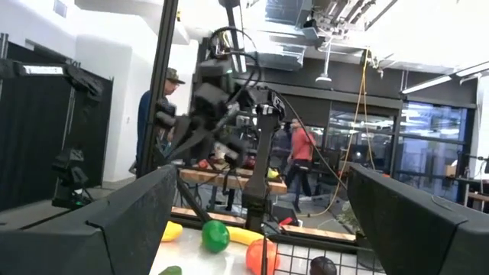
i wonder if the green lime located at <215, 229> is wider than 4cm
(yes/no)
yes
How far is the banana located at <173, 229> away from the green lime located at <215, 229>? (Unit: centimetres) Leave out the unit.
11.1
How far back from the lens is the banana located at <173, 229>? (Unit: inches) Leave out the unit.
25.2
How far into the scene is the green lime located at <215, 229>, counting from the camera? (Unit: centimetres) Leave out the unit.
61.9
